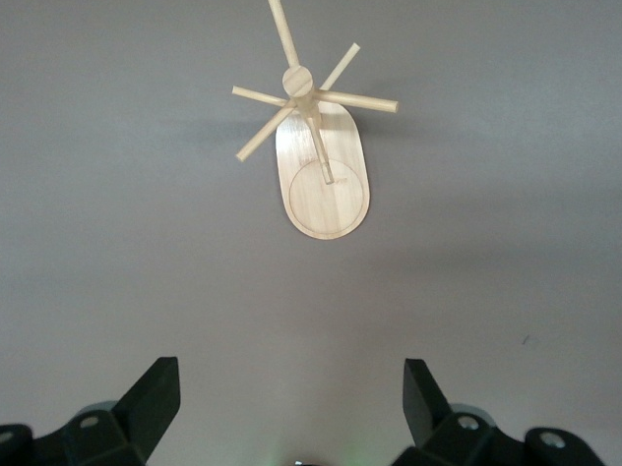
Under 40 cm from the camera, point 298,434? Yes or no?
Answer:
no
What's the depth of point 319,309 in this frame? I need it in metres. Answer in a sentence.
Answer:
Along the camera's viewing axis, point 319,309 is 0.652 m out.
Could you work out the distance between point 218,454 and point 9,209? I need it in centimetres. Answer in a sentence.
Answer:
A straight line from point 218,454 to point 9,209 would be 57.3 cm long.
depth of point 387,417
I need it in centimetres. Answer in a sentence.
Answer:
The estimated depth of point 387,417 from the camera is 68.3 cm.
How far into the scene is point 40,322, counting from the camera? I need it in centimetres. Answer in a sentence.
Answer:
In this image, the depth of point 40,322 is roughly 68.1 cm.
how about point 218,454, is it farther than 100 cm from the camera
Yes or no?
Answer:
no
